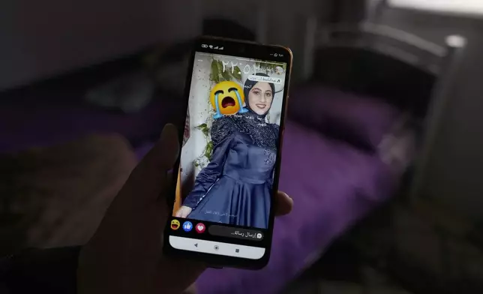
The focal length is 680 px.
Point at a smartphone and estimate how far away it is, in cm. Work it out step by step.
Position in the image: (229, 154)
Endpoints: (215, 265), (244, 42)
Apparent size = √((244 - 215)² + (265 - 42)²) = 225 px
Actual size ≈ 16.0 cm
Depth = focal length · actual size / apparent size = 680 · 16.0 / 225 = 48.4 cm
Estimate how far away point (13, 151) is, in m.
0.48
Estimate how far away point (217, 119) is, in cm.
48.1
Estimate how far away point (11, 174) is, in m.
0.48
